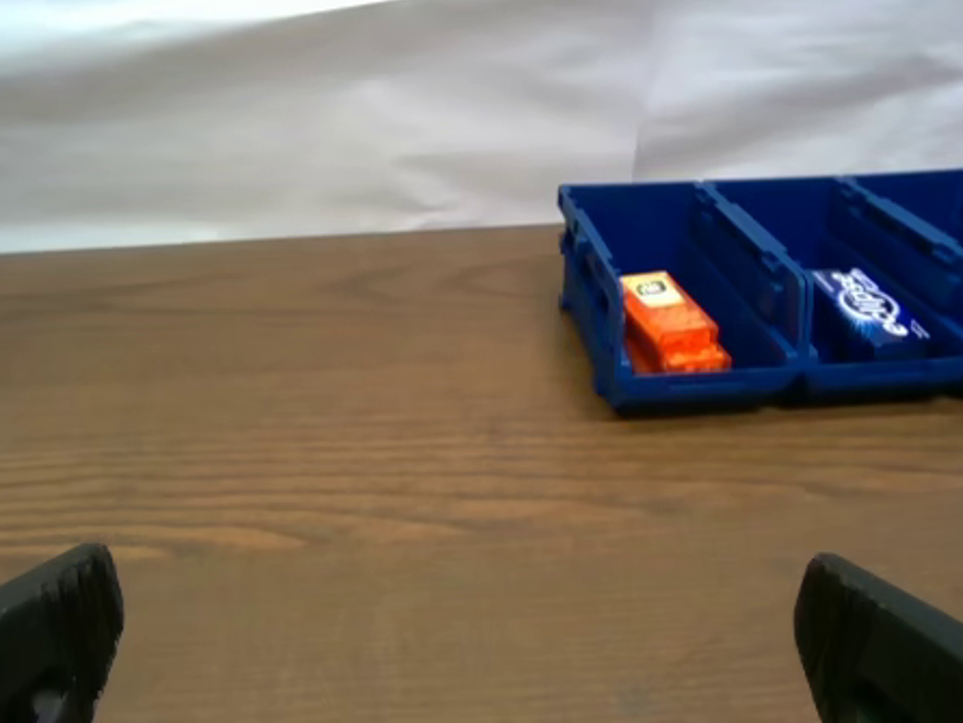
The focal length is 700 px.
**Question:** How far forward of the tool tip is the blue tray at x=931, y=239, along the tool axis?
A) 0.323 m B) 0.103 m C) 0.221 m D) 0.151 m
**Answer:** A) 0.323 m

**Question:** In which lateral direction, left or right, does the blue tray at x=931, y=239 sit relative to the gripper?
A) right B) left
**Answer:** A) right

